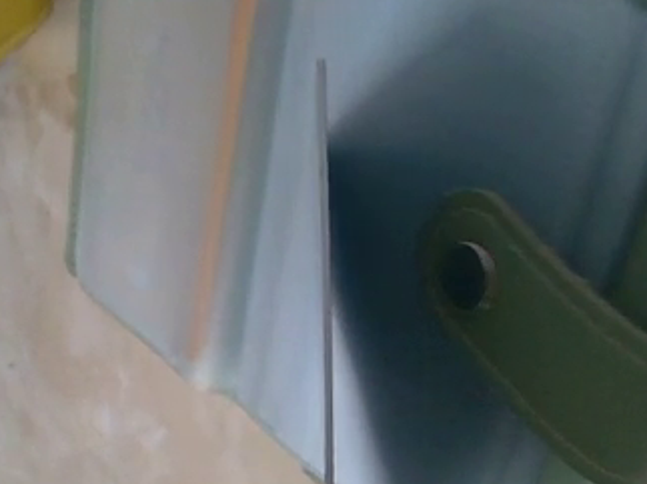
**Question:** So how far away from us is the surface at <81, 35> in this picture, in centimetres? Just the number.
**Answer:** 20.8

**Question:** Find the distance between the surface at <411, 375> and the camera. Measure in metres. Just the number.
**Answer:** 0.135

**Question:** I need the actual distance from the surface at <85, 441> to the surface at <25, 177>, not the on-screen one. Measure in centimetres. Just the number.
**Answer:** 8.7

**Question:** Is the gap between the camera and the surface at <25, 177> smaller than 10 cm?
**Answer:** No

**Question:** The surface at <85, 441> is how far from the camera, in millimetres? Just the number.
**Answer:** 250

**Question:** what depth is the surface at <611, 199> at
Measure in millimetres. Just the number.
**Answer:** 106

